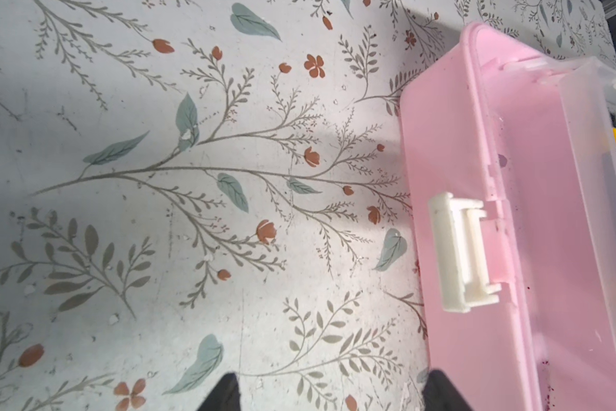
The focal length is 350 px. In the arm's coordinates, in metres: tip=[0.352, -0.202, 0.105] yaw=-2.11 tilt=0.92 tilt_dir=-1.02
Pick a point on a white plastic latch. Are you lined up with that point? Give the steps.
White plastic latch: pixel (457, 213)
Where the gripper would land if lowered vertically: (229, 359)
Error right in the picture ≈ 0.075 m
Error up in the picture ≈ 0.059 m
Picture right, in the arm's axes = (cos(yaw), sin(yaw)) = (cos(-2.11), sin(-2.11)) = (-0.513, -0.858)
Picture up, in the arm's axes = (-sin(yaw), cos(yaw)) = (0.858, -0.513)
Move = error right × picture right + error up × picture up = 0.075 × (-0.513, -0.858) + 0.059 × (0.858, -0.513) = (0.012, -0.095) m
New position = tip + move = (0.352, -0.202) + (0.012, -0.095) = (0.364, -0.297) m
Length of the move = √(0.012² + (-0.095)²) = 0.096 m
Lined up (within 0.02 m)? 0.096 ≥ 0.02, so no
